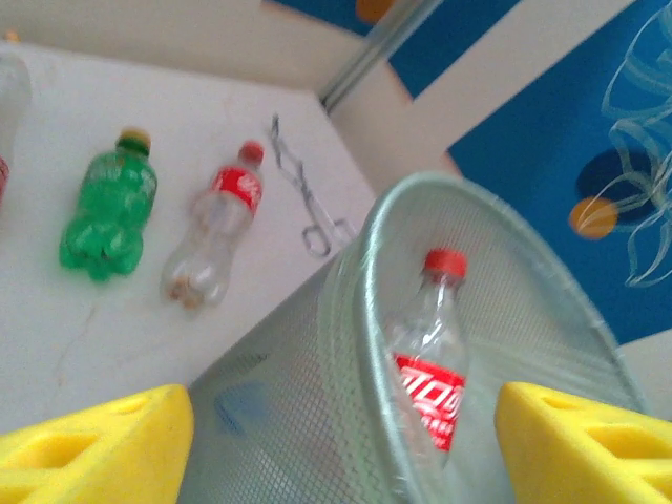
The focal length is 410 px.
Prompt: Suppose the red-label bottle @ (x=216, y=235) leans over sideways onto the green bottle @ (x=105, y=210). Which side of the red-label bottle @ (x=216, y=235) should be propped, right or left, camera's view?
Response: Left

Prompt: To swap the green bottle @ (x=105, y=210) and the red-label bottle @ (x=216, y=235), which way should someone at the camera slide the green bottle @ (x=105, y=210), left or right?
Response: Right

